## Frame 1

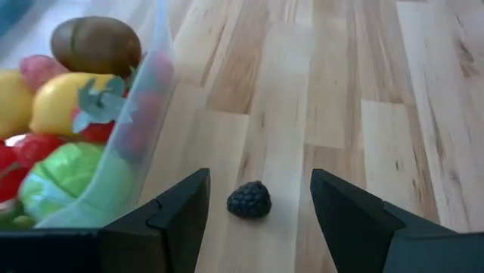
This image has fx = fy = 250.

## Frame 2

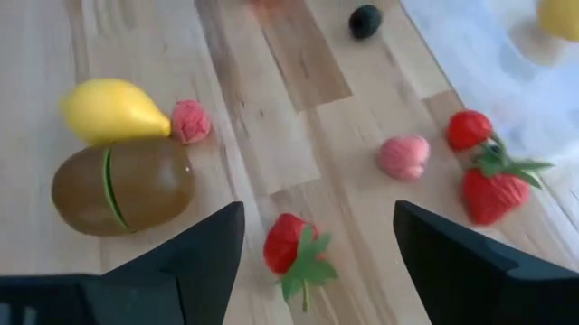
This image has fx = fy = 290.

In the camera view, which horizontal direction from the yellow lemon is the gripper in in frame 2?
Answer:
Right
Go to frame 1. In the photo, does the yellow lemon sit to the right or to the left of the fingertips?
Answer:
Left
